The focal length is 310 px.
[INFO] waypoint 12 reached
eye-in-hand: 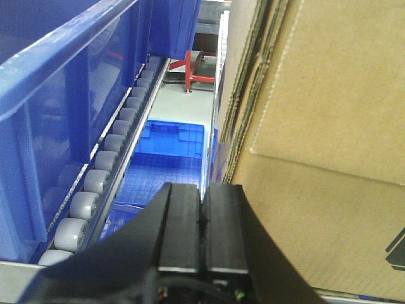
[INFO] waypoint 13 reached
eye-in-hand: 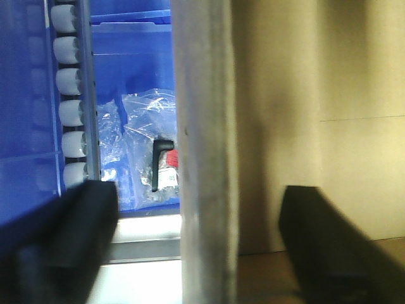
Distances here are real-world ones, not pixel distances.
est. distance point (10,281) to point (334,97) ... 28.6 centimetres
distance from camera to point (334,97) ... 28.8 centimetres
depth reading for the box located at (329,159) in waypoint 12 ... 17.6 centimetres
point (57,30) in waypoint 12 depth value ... 24.4 centimetres
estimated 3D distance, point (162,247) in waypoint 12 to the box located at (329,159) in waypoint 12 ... 13.0 centimetres
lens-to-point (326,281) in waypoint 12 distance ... 25.6 centimetres
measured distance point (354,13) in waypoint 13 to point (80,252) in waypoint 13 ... 31.0 centimetres
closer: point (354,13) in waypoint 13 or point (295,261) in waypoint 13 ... point (295,261) in waypoint 13
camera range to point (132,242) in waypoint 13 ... 33.7 centimetres
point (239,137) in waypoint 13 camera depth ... 28.0 centimetres
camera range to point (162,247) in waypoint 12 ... 7.6 centimetres
